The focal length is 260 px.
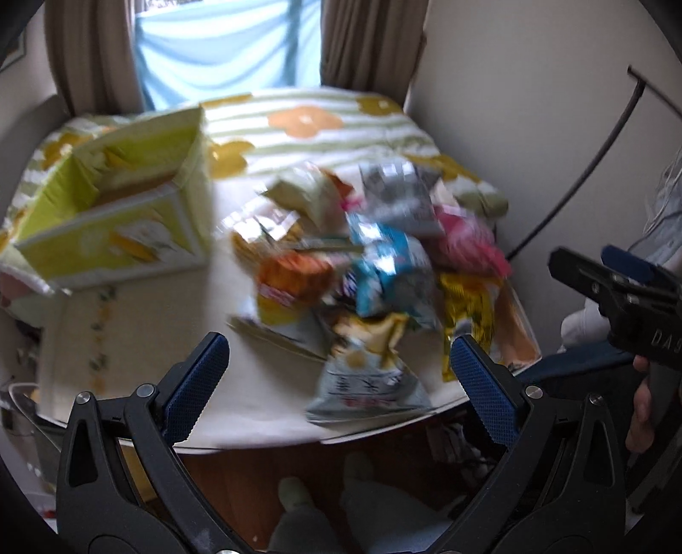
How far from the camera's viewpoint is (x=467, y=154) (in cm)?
92.8

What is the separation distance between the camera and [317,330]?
25.8cm

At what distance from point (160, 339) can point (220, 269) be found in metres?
0.123

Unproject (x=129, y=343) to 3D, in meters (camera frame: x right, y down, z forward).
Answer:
(-0.264, 0.102, 0.236)

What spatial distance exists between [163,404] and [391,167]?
0.333 metres

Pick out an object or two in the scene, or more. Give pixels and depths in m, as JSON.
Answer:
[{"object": "table", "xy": [140, 341], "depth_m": 0.242}]

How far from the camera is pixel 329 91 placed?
1189mm

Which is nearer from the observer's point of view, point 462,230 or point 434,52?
point 462,230

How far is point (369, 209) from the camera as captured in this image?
328mm

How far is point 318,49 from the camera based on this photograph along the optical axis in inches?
43.27

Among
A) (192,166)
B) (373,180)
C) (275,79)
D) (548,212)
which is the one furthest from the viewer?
(275,79)

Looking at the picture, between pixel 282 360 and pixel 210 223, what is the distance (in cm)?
23.0

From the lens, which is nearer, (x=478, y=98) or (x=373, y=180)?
(x=373, y=180)

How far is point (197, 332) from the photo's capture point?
0.263 m

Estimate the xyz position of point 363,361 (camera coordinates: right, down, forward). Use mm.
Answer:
(19, 84, 210)

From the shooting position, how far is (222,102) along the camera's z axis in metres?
1.015

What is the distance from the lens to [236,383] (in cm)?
23.9

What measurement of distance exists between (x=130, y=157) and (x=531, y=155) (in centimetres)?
104.1
